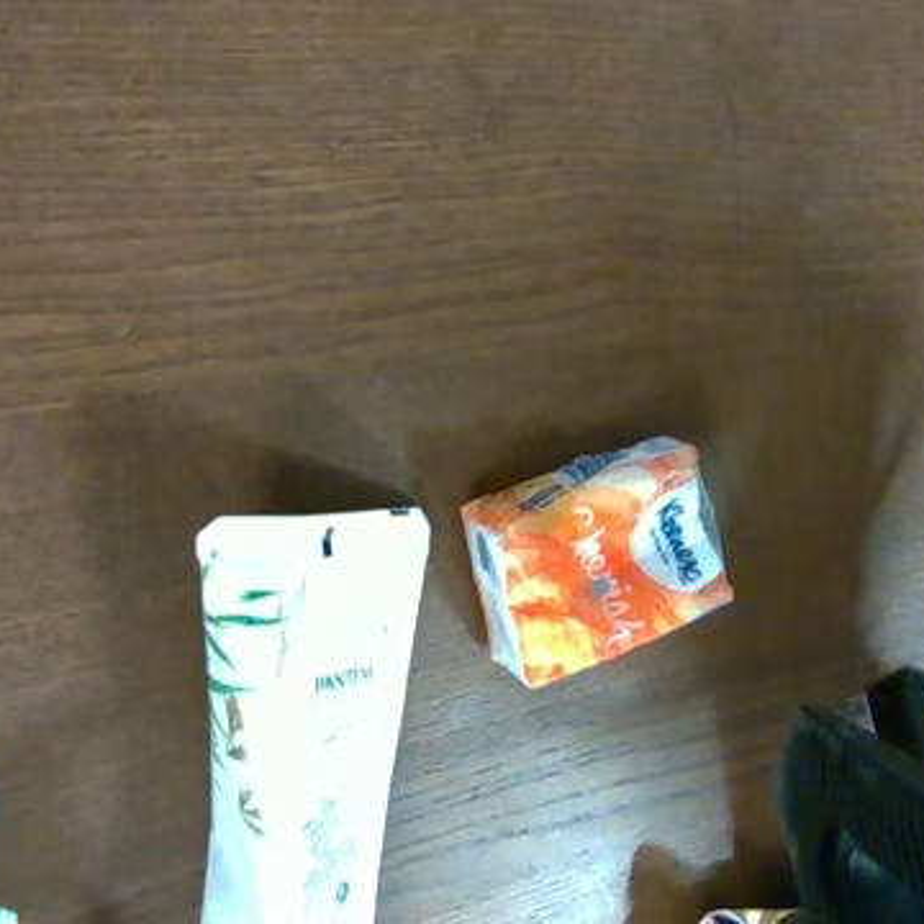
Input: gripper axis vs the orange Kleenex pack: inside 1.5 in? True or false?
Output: False.
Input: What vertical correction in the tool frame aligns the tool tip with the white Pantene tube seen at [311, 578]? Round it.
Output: Down 2 in.
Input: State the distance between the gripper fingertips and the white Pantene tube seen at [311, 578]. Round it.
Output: 4 in.
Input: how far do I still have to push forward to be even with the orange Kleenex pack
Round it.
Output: 5 in.
